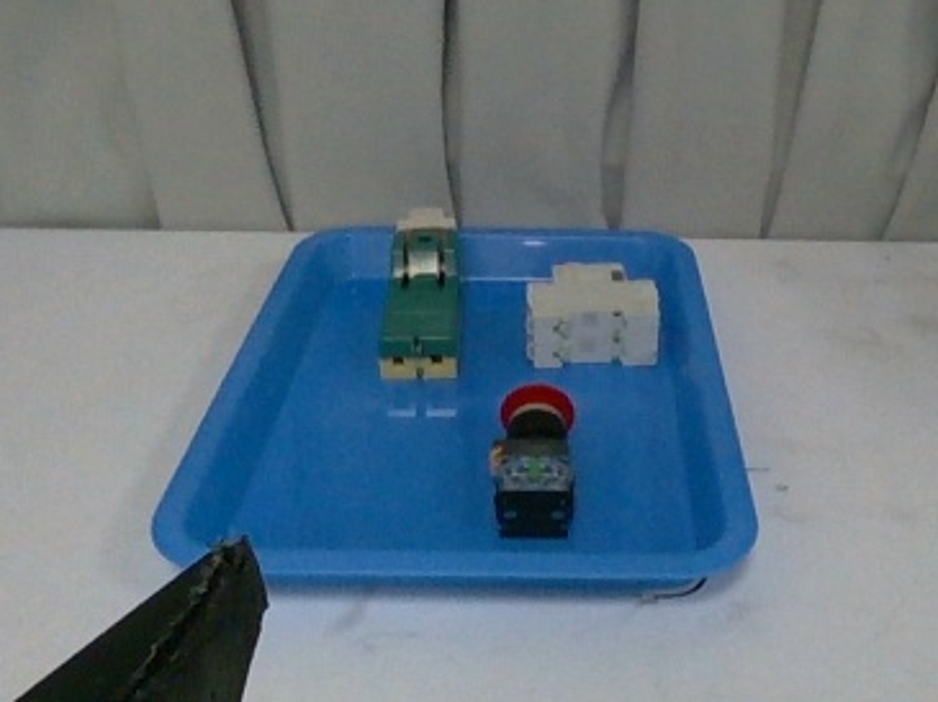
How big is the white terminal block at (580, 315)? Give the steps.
True span ≈ 7.6 cm
Opposite edges: (528, 315), (659, 315)
Span in the image = 659 - 528 = 131 px
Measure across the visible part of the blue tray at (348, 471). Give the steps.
True span ≈ 26.3 cm
Opposite edges: (214, 402), (730, 412)
Span in the image = sqrt((730 - 214)^2 + (412 - 402)^2) = 516 px
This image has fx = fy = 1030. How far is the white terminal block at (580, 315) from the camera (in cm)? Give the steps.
Distance from the camera = focal length * true span / span in the image = 1030 * 7.6 / 131 = 59.8 cm
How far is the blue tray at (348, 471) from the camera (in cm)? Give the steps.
Distance from the camera = focal length * true span / span in the image = 1030 * 26.3 / 516 = 52.5 cm
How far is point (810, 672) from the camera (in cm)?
42.1
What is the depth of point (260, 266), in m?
0.723
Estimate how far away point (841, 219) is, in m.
0.749
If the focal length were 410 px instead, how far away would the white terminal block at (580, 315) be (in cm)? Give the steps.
Distance from the camera = focal length * true span / span in the image = 410 * 7.6 / 131 = 23.8 cm
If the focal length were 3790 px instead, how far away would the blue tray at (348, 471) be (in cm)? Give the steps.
Distance from the camera = focal length * true span / span in the image = 3790 * 26.3 / 516 = 193.2 cm
